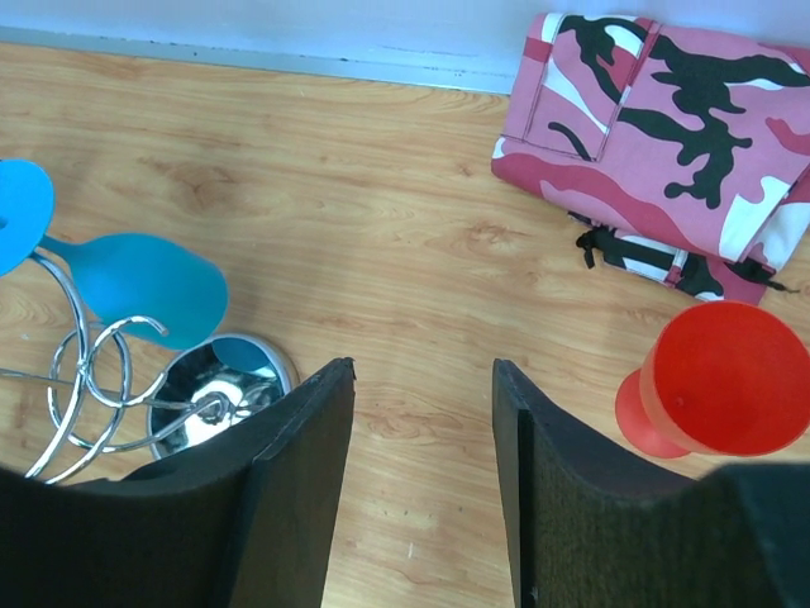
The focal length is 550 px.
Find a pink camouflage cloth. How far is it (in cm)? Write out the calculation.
Location: (687, 132)
Edges: (651, 279), (719, 32)
Span in pixels = √((719 - 651)² + (279 - 32)²) = 256 px
Physical span ≈ 20.5 cm
Depth = focal length · physical span / span in pixels = 550 · 20.5 / 256 = 44.0 cm
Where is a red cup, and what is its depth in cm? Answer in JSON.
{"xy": [718, 398], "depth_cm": 35.9}
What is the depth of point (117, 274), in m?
0.37
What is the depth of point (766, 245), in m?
0.42
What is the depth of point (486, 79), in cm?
56.8
